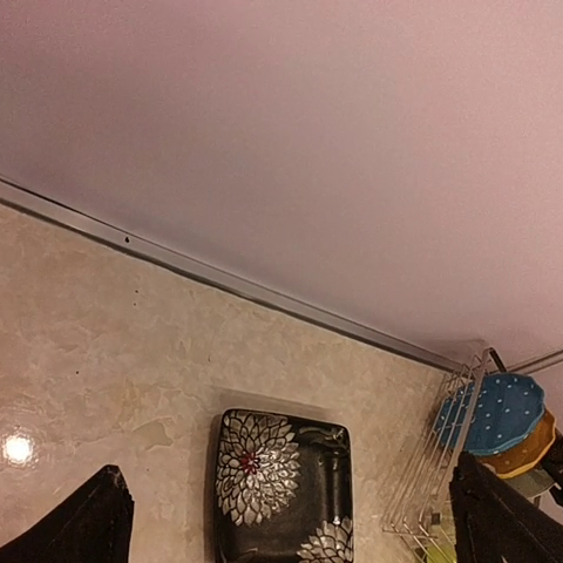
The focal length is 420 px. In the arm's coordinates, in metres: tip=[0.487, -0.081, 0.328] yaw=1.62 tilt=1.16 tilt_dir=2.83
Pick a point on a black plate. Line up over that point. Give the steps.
Black plate: at (284, 495)
Where the gripper would land: (68, 495)
Offset right in the picture ≈ 0.237 m
Offset up in the picture ≈ 0.022 m
Picture right, in the arm's axes = (cos(yaw), sin(yaw)) = (cos(1.62), sin(1.62)) = (-0.049, 0.999)
Picture up, in the arm's axes = (-sin(yaw), cos(yaw)) = (-0.999, -0.049)
Move = offset right * picture right + offset up * picture up = 0.237 * (-0.049, 0.999) + 0.022 * (-0.999, -0.049) = (-0.034, 0.236) m
New position = tip + move = (0.487, -0.081) + (-0.034, 0.236) = (0.453, 0.155) m
Length of the move = sqrt((-0.034)^2 + 0.236^2) = 0.238 m
Already lined up (within 0.02 m)? 0.238 >= 0.02, so no
